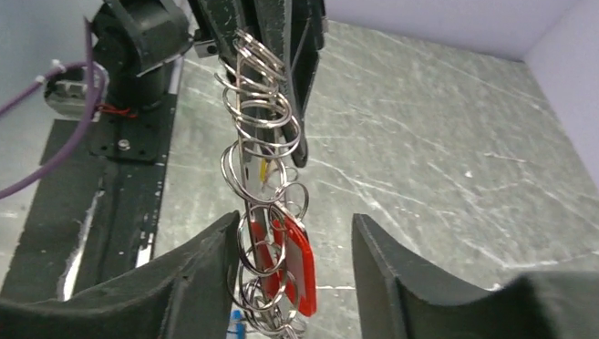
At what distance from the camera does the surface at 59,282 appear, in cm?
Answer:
36.5 centimetres, roughly.
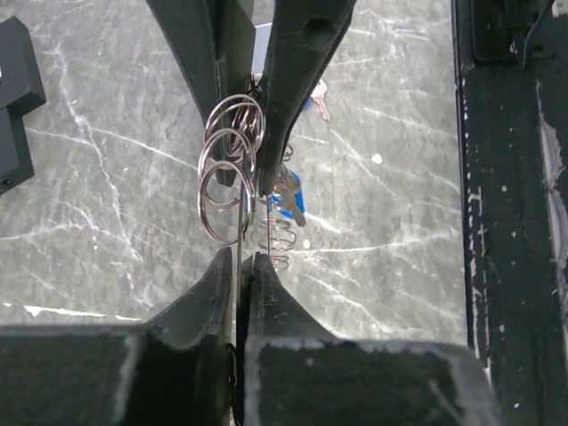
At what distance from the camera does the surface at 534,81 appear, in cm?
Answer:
36.5 centimetres, roughly.
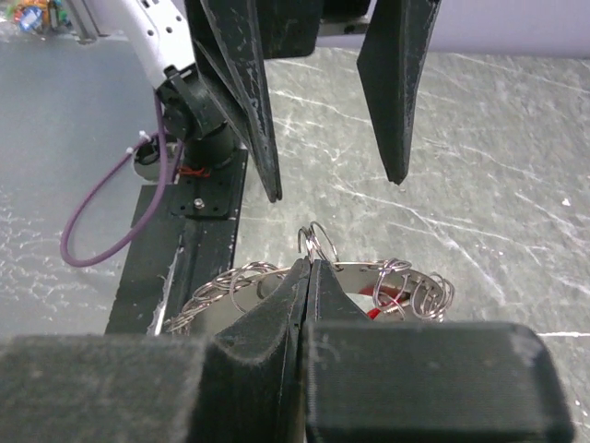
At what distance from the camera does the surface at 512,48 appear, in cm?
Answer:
70.1 centimetres, roughly.
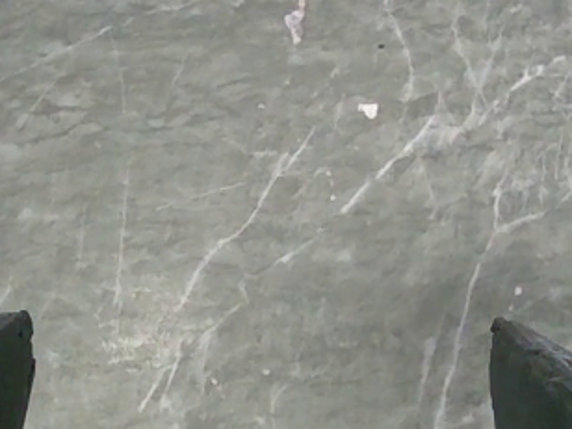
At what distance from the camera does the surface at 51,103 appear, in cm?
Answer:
48.9 centimetres, roughly.
